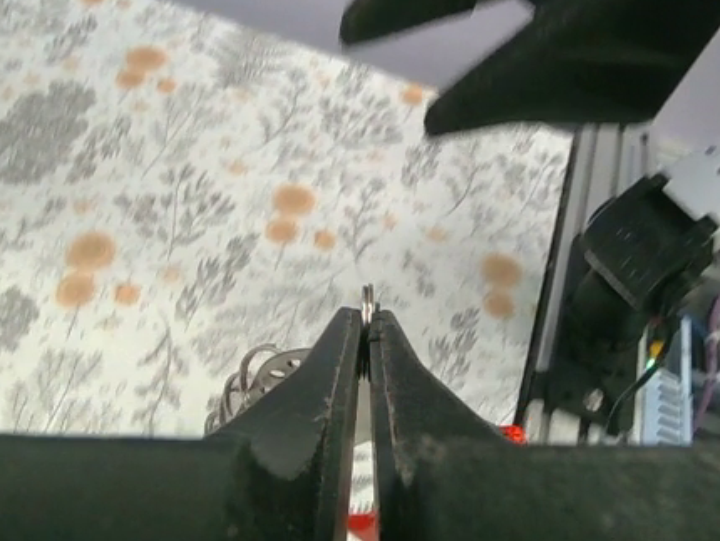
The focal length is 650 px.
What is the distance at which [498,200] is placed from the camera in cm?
65.6

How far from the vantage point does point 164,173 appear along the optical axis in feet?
2.00

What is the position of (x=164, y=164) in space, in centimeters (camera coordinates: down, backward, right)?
(-10.1, -61.7, -18.5)

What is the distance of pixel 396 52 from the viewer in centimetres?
79.4

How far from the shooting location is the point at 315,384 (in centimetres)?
10.0

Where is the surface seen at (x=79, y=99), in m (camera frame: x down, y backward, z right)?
(-0.174, -0.656, -0.285)

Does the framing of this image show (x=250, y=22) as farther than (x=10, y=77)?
Yes

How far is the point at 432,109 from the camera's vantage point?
17.0 centimetres

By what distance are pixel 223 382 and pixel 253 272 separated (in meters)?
0.11

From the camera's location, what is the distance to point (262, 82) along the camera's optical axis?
0.72 metres

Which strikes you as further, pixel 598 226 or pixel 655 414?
pixel 655 414

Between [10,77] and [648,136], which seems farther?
[648,136]

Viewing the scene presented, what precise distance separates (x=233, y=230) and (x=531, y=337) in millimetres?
277

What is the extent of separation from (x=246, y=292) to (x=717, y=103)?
56.6 cm

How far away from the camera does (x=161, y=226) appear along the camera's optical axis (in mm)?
569

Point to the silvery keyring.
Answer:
(369, 297)

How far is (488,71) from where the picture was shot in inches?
6.45

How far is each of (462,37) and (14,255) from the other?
0.53 meters
